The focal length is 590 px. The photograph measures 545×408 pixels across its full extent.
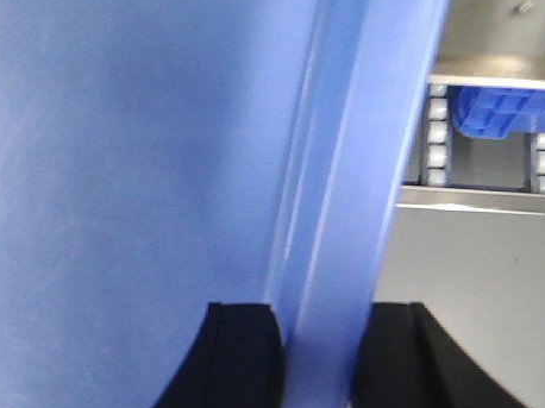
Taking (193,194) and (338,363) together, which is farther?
(193,194)

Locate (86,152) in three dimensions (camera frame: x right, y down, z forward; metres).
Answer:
(-0.054, -0.015, 0.174)

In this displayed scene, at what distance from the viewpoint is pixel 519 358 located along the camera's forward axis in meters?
1.034

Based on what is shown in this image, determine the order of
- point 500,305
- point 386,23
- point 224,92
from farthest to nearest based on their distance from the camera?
point 500,305 → point 224,92 → point 386,23

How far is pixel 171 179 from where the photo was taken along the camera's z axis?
6.83 inches

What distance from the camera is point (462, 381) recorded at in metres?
0.084

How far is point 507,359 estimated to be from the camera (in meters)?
1.049

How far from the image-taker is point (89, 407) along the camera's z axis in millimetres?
186

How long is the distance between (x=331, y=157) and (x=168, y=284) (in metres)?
0.089

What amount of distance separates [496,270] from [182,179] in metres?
0.941

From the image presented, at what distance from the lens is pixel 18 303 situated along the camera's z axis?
7.24 inches

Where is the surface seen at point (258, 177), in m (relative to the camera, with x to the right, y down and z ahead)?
(-0.004, -0.008, 0.169)

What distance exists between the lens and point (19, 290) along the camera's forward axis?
0.183m

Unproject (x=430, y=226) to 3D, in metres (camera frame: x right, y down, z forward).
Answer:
(0.290, 0.042, 1.065)

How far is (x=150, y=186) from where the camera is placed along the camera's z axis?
175 millimetres

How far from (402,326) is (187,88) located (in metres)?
0.096

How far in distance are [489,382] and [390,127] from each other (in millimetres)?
44

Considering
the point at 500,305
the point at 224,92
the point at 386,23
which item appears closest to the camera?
the point at 386,23

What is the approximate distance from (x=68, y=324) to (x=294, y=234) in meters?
0.081

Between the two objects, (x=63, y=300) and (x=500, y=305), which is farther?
(x=500, y=305)

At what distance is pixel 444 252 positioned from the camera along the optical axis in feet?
3.437

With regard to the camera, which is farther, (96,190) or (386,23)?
(96,190)

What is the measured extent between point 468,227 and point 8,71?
961 millimetres
